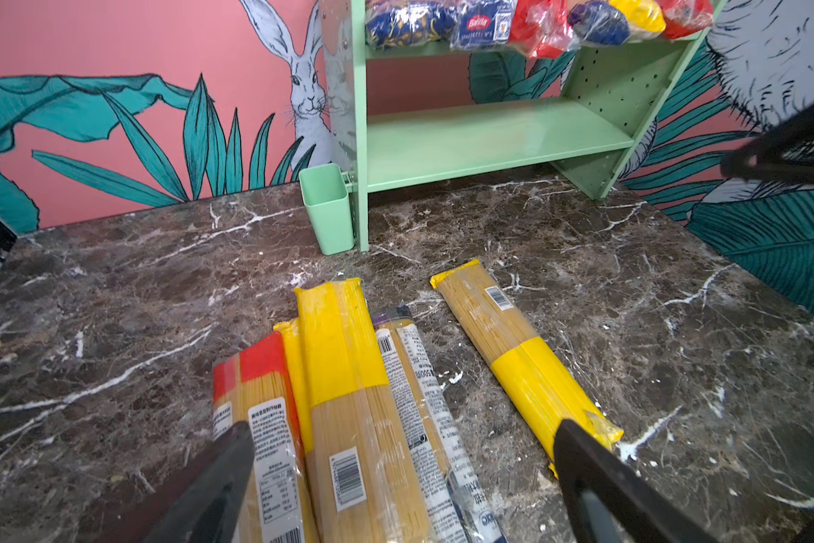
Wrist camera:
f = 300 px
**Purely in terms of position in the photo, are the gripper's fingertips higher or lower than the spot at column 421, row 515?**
Higher

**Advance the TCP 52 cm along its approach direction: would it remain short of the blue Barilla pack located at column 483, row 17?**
Nope

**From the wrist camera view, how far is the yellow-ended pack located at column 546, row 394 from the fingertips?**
29.8 cm

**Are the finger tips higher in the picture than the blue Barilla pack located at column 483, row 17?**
Nope

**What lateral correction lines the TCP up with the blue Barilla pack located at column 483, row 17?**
8.2 cm right

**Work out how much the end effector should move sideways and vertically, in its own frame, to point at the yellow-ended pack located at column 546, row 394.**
16.2 cm right / 18.1 cm down

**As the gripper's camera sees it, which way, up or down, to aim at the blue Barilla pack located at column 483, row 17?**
Up

